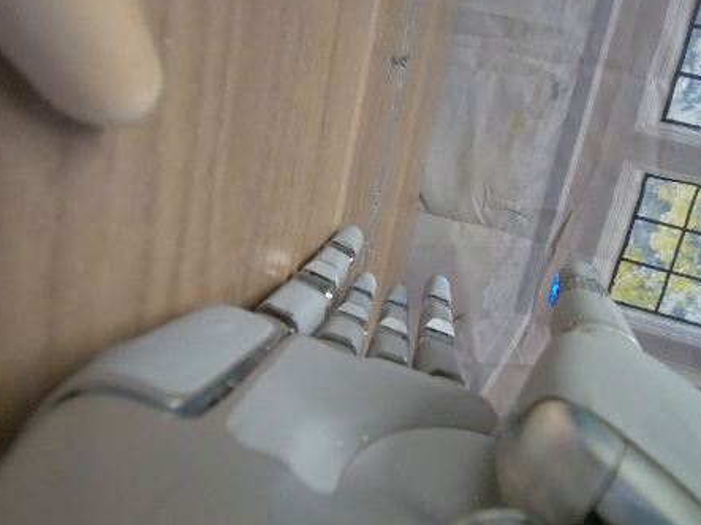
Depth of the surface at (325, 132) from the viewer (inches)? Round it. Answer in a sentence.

From the viewpoint of this photo, the surface at (325, 132) is 6 inches away.

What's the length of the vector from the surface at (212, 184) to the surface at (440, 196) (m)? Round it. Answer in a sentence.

Measured in 3D, the distance from the surface at (212, 184) to the surface at (440, 196) is 0.44 meters.

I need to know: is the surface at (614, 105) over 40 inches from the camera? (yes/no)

No

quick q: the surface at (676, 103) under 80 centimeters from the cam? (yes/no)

Yes

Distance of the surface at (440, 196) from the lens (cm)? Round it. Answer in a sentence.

From the viewpoint of this photo, the surface at (440, 196) is 50 centimeters away.

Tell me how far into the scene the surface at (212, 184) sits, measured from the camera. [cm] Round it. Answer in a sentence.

Looking through the camera, the surface at (212, 184) is about 10 centimeters away.

